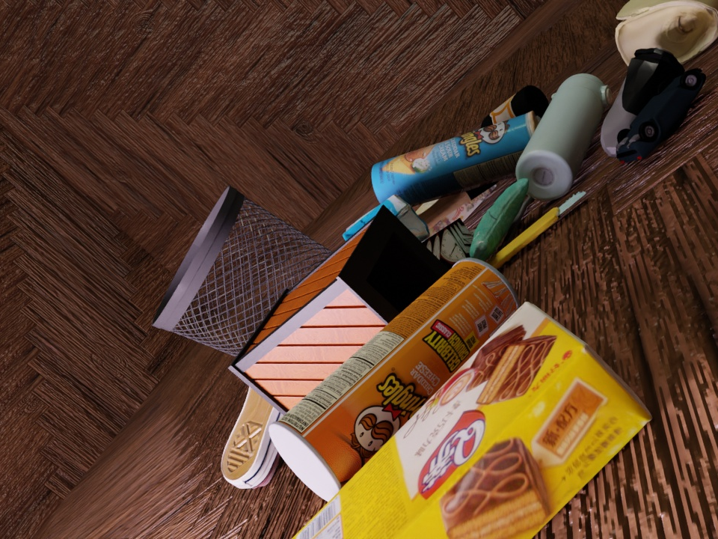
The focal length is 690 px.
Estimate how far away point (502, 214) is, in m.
0.739
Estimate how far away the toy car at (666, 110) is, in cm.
65.4
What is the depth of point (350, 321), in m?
0.624
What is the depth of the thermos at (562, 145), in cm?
81.6
